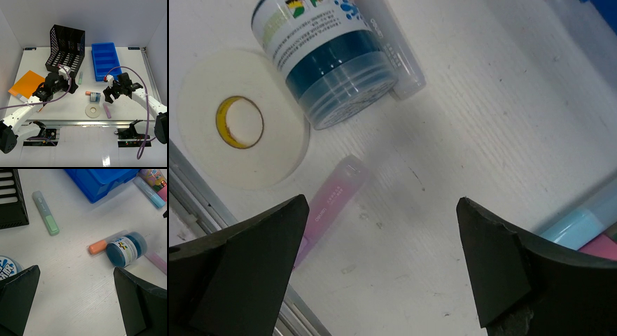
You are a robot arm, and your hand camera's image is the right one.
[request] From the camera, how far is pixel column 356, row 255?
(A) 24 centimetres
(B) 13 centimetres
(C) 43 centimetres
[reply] A
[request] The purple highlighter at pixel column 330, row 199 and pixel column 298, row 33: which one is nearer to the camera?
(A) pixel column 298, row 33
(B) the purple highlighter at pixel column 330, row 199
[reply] A
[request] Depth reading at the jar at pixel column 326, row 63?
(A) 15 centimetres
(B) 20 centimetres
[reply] A
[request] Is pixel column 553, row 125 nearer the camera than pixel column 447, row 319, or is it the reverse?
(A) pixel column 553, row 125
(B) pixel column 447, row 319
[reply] A
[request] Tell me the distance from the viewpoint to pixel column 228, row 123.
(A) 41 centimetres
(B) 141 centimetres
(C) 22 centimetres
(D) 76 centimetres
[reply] C
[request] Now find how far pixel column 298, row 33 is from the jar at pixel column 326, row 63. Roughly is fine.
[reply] 2 centimetres
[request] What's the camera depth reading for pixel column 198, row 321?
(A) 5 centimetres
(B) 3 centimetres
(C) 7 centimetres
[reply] C
